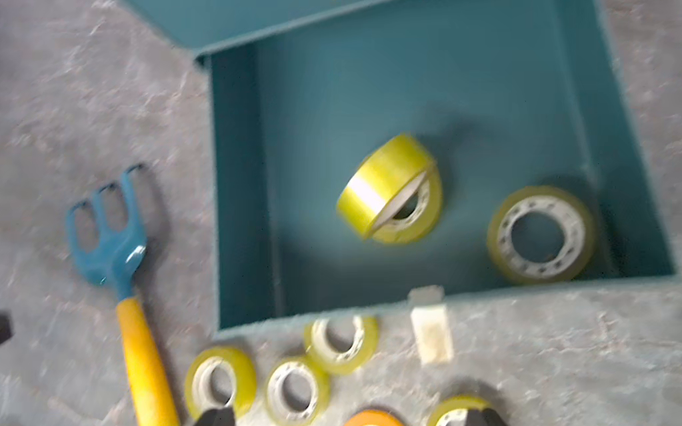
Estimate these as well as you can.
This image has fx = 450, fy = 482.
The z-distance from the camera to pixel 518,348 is 28.8 centimeters.
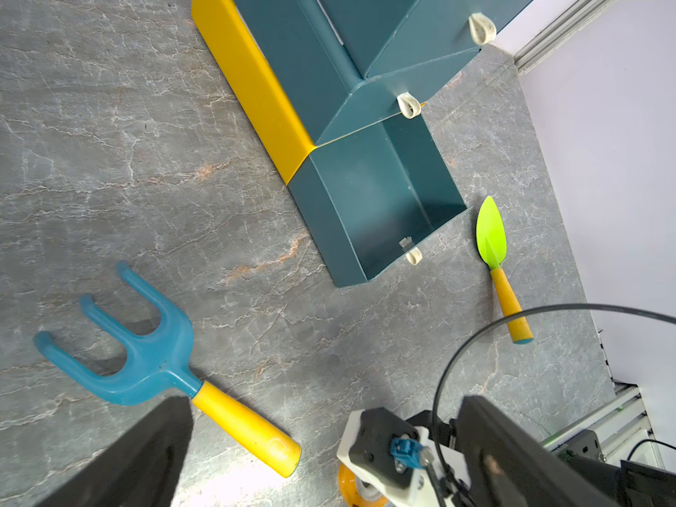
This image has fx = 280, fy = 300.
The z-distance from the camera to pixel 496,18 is 22.8 centimeters.
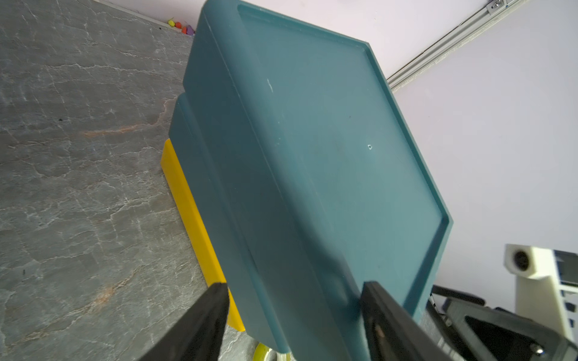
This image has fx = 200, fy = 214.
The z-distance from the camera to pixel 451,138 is 60.1 centimeters.
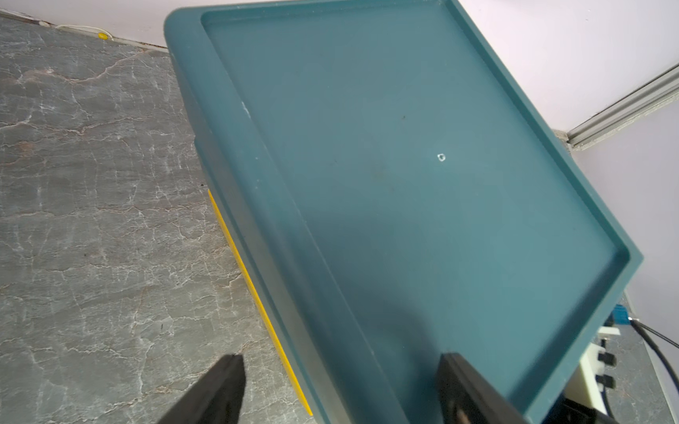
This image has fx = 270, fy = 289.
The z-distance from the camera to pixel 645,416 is 40.7 centimeters.
